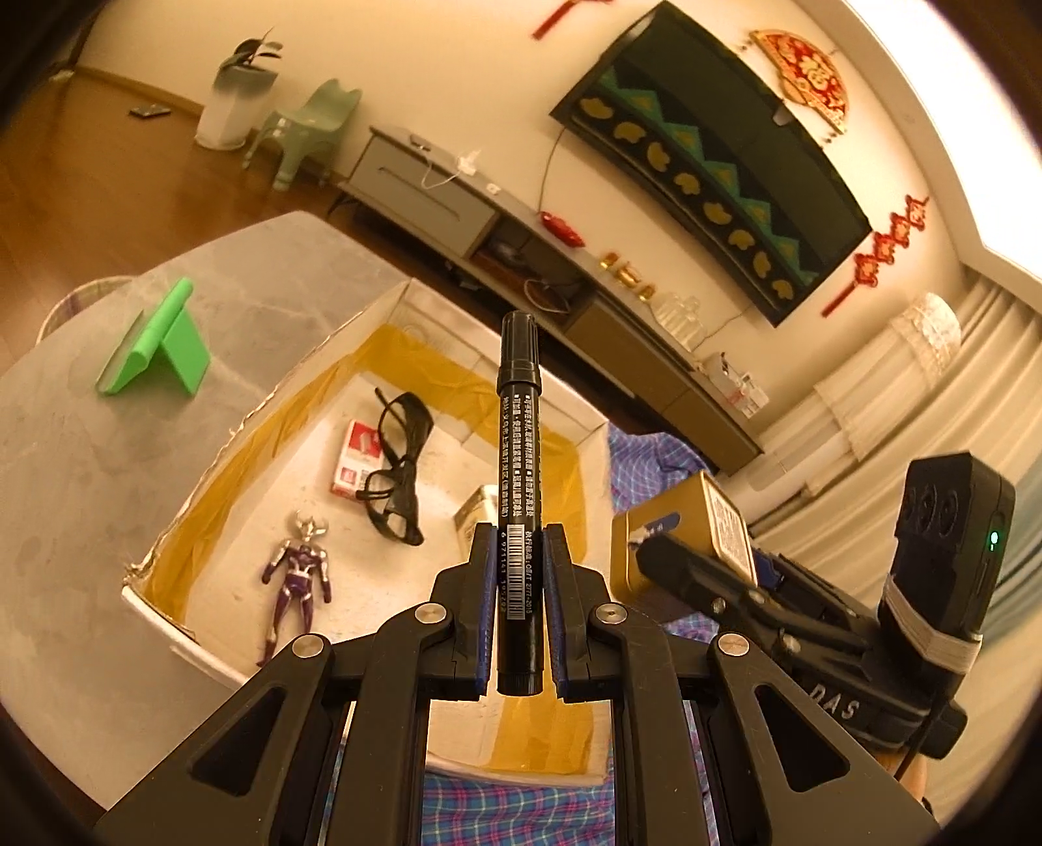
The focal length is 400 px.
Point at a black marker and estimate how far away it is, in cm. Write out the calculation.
Pixel: (518, 456)
Edges: (497, 503), (542, 503)
Size in the image = 542 - 497 = 45 px
Real size ≈ 1.4 cm
Depth = focal length * real size / size in the image = 400 * 1.4 / 45 = 12.4 cm
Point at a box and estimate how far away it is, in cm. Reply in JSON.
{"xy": [241, 520], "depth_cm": 21.2}
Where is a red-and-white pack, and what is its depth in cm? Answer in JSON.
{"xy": [355, 456], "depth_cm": 30.3}
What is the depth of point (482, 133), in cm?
140.3
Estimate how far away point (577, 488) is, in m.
0.348
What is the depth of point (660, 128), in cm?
120.2
